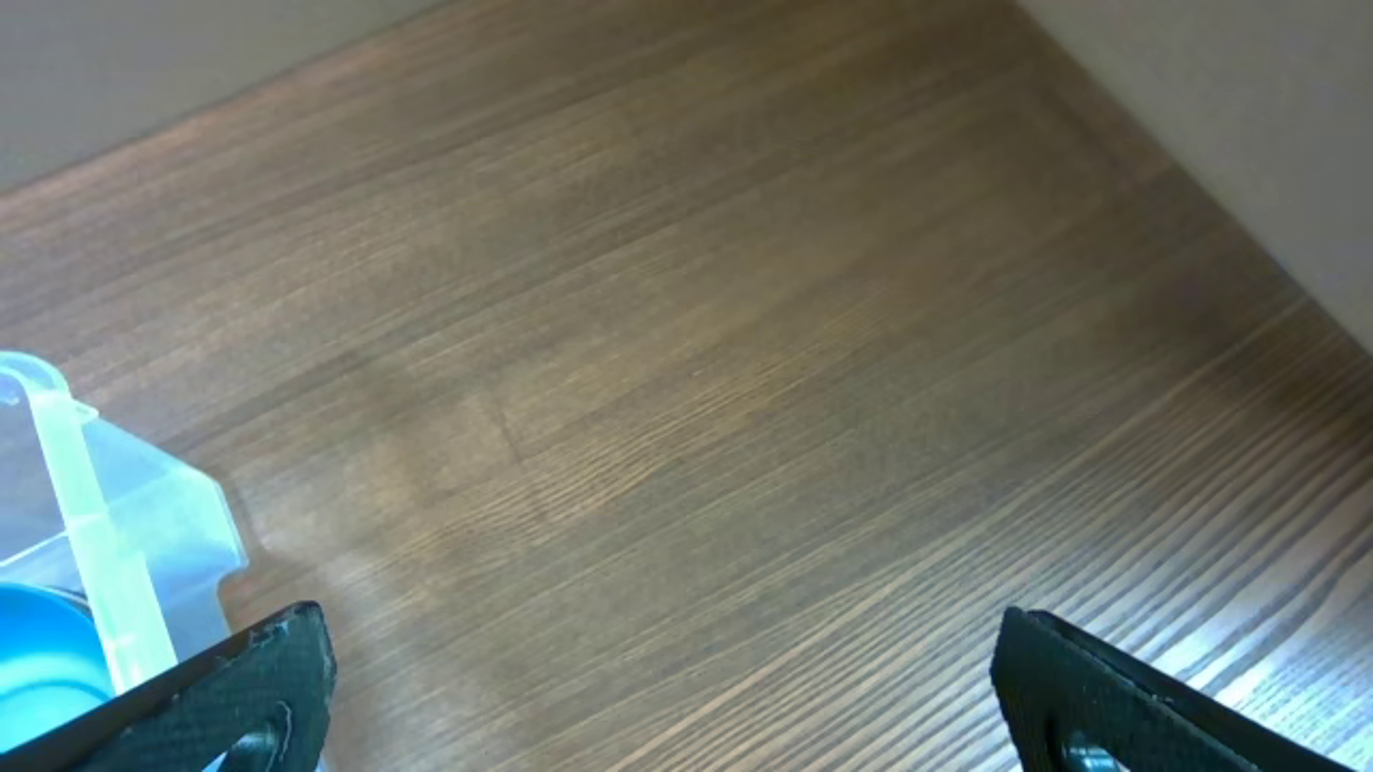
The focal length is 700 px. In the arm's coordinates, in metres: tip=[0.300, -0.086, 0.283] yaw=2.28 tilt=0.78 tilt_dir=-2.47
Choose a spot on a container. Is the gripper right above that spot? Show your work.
Container: at (116, 522)
Spot straight below the gripper: (661, 637)
Offset right in the picture: about -0.215 m
Offset up in the picture: about 0.041 m
Picture right, in the arm's axes = (cos(yaw), sin(yaw)) = (cos(2.28), sin(2.28)) = (-0.651, 0.759)
Picture up, in the arm's axes = (-sin(yaw), cos(yaw)) = (-0.759, -0.651)
Move = offset right * picture right + offset up * picture up = -0.215 * (-0.651, 0.759) + 0.041 * (-0.759, -0.651) = (0.109, -0.190) m
New position = tip + move = (0.300, -0.086) + (0.109, -0.190) = (0.409, -0.276) m
Length of the move = sqrt(0.109^2 + (-0.190)^2) = 0.219 m
Lined up (within 0.02 m)? 0.219 >= 0.02, so no
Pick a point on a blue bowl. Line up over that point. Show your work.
Blue bowl: at (54, 674)
Spot straight below the gripper: (661, 637)
Offset right in the picture: about -0.282 m
Offset up in the picture: about -0.018 m
Picture right, in the arm's axes = (cos(yaw), sin(yaw)) = (cos(2.28), sin(2.28)) = (-0.651, 0.759)
Picture up, in the arm's axes = (-sin(yaw), cos(yaw)) = (-0.759, -0.651)
Move = offset right * picture right + offset up * picture up = -0.282 * (-0.651, 0.759) + (-0.018) * (-0.759, -0.651) = (0.197, -0.202) m
New position = tip + move = (0.300, -0.086) + (0.197, -0.202) = (0.497, -0.288) m
Length of the move = sqrt(0.197^2 + (-0.202)^2) = 0.282 m
Lined up before moving (within 0.02 m)? 0.282 >= 0.02, so no
